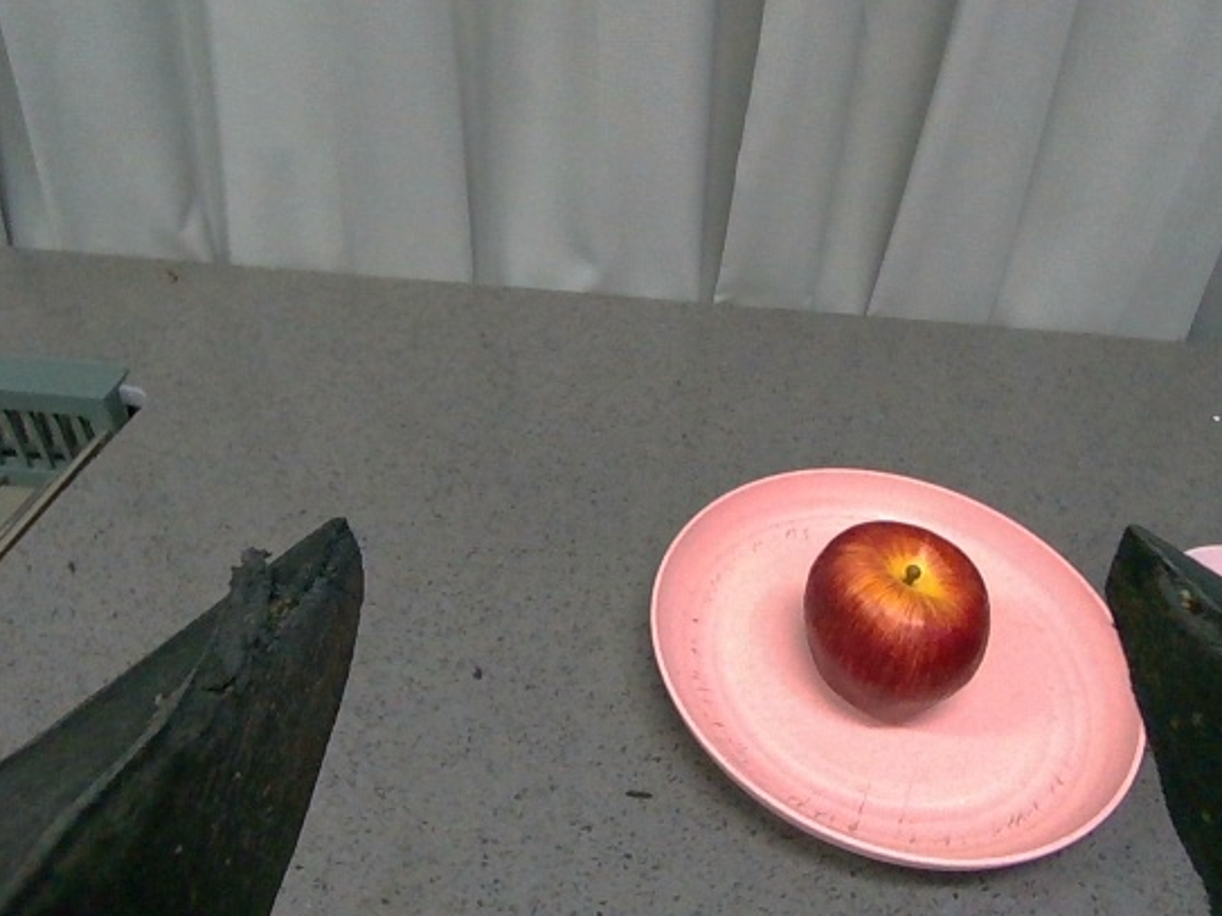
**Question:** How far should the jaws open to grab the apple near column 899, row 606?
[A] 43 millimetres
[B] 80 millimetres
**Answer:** [B]

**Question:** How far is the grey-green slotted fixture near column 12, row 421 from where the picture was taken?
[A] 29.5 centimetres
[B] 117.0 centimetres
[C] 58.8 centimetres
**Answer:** [C]

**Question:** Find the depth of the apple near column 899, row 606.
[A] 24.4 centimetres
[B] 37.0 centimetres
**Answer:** [B]

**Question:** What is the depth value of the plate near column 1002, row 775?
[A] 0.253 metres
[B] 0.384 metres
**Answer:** [B]

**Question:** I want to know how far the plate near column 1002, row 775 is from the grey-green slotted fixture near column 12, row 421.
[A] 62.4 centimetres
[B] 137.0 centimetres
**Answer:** [A]

